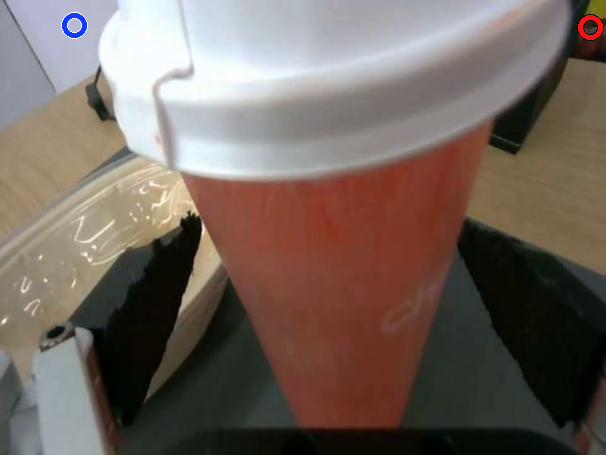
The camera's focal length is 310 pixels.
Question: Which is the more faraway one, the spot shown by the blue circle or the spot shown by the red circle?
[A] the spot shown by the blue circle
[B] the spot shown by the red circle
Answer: [A]

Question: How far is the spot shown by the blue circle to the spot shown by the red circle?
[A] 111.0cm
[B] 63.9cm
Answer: [A]

